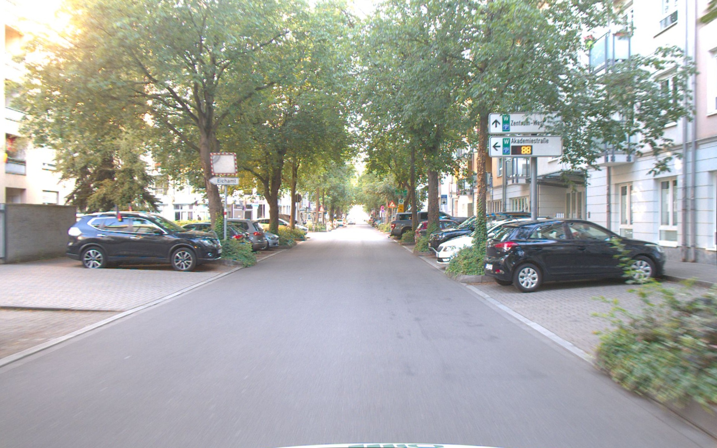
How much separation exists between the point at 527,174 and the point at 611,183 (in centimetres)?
1054

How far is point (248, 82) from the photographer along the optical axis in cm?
2164

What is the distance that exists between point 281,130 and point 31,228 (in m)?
13.1

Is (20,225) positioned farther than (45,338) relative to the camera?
Yes

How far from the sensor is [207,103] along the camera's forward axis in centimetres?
2062

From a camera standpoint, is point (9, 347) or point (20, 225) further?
point (20, 225)

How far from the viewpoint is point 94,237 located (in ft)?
59.8

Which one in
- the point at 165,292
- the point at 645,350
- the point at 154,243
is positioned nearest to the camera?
the point at 645,350

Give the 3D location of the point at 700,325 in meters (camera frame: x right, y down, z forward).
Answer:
(3.01, 0.90, 5.40)

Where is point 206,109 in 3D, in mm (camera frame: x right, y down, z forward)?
(-5473, -3679, 20939)

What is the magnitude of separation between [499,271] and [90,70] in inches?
446

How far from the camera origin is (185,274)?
57.9 feet

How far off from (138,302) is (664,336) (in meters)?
9.36

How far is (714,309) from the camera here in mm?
5711

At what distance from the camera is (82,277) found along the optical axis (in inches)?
626

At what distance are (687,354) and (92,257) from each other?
56.0 feet

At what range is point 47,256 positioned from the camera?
20648mm

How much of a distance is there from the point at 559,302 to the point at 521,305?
752 mm

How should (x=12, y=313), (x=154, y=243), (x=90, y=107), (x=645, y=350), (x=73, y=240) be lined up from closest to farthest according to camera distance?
(x=645, y=350)
(x=12, y=313)
(x=90, y=107)
(x=154, y=243)
(x=73, y=240)

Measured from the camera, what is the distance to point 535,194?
32.1 meters

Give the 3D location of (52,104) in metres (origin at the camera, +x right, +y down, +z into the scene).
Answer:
(-8.25, -2.92, 15.93)

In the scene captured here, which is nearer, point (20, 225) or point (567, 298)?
point (567, 298)

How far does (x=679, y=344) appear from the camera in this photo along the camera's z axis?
5465 mm
